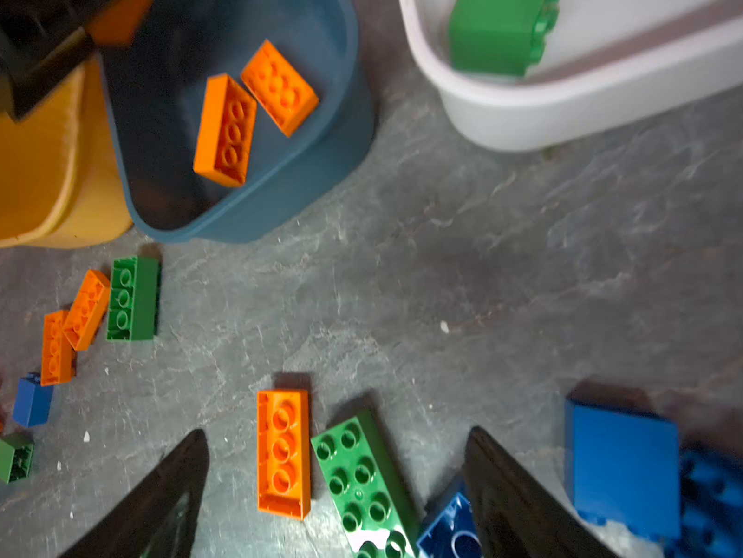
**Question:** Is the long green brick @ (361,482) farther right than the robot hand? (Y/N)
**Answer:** Y

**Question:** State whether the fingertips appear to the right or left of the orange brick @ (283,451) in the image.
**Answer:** right

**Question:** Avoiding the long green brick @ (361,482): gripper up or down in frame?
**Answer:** up

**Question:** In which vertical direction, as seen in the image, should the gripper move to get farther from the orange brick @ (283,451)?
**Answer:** up

